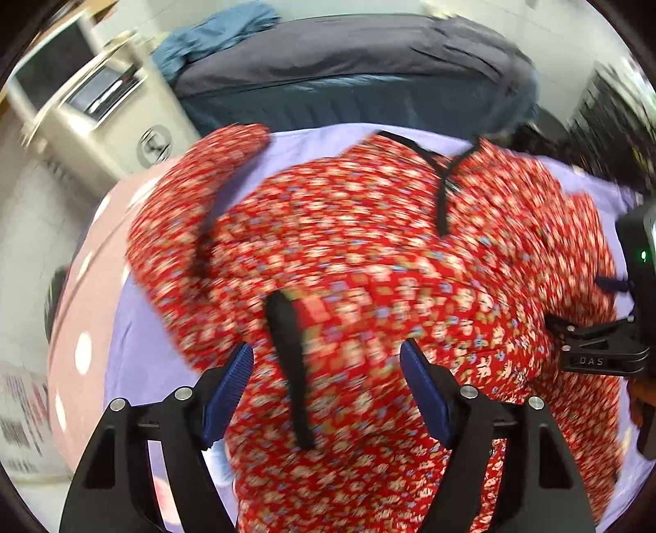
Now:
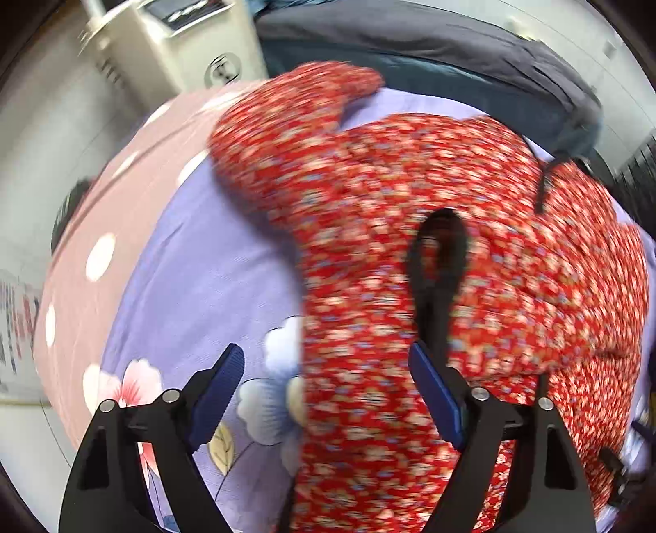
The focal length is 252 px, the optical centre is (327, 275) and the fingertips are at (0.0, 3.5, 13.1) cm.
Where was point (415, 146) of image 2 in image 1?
[284, 210]
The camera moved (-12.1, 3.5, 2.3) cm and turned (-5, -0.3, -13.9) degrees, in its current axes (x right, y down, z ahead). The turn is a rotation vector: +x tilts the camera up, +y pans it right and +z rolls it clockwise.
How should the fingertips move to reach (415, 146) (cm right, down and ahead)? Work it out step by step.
Match in image 1: (284, 210)
Lens distortion: too large to triangulate
Depth by eye ≈ 23.5 cm
Right of the camera ≈ 9.5 cm
Down from the camera ≈ -14.0 cm
Offset = (right, down, depth) - fingertips = (9.5, -14.0, 23.5) - (0.0, 3.5, 13.1) = (9.5, -17.5, 10.4) cm
Is that point where the fingertips would close? no
